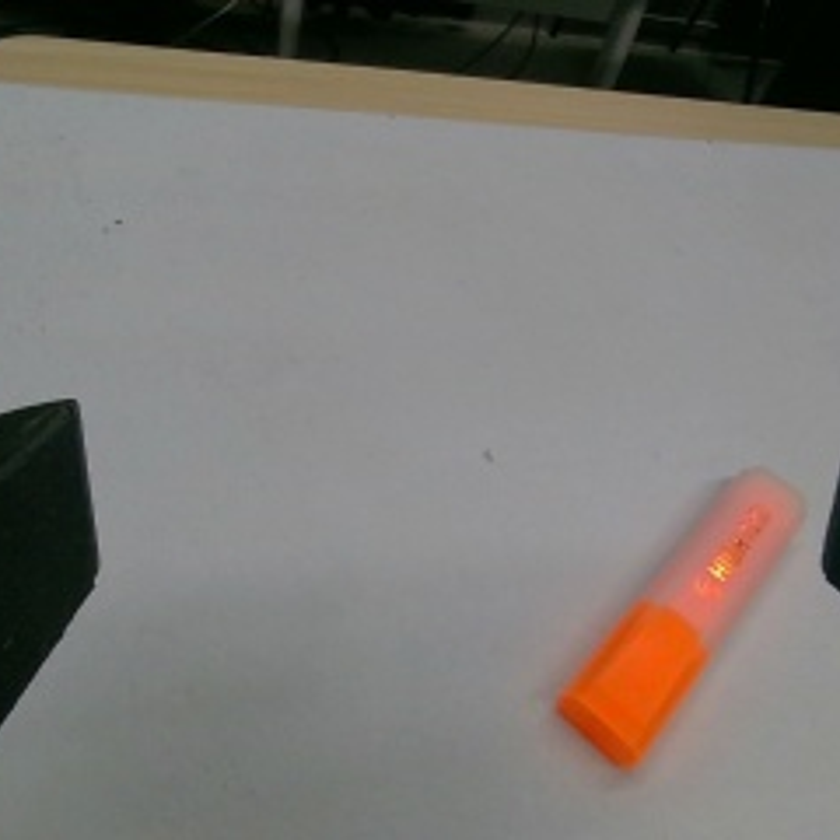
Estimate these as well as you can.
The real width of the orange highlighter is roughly 24mm.
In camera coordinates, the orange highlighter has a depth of 196mm.
